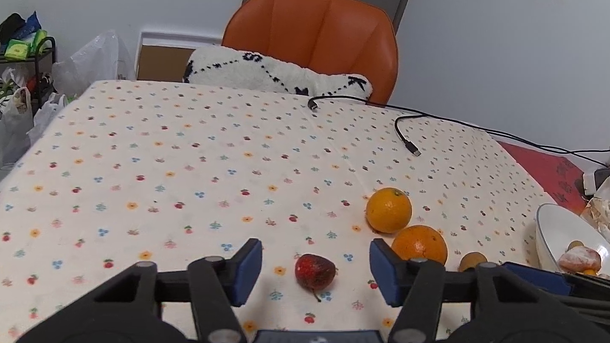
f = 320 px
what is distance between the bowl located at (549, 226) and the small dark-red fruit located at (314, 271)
0.316 meters
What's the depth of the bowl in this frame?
0.312 meters
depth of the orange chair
0.854 meters
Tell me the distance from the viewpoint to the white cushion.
0.763 meters
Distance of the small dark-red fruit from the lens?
0.187 meters
